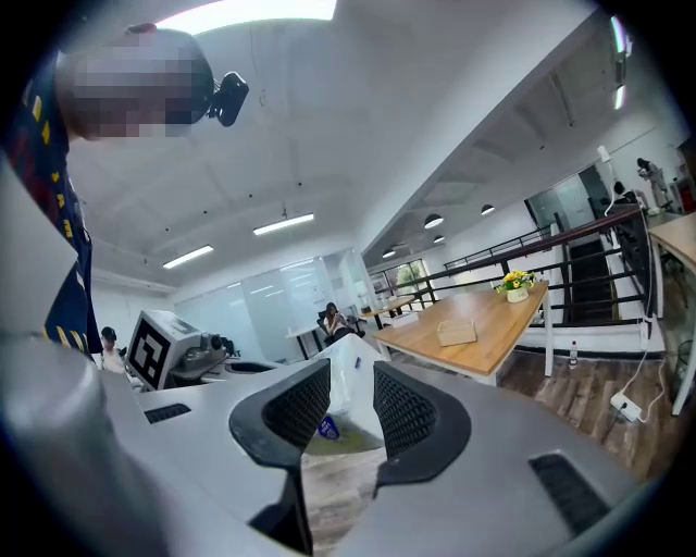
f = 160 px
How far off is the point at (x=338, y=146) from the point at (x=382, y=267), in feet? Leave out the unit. 15
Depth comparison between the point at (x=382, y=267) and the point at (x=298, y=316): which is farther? point at (x=382, y=267)
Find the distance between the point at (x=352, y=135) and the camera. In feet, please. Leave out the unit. 7
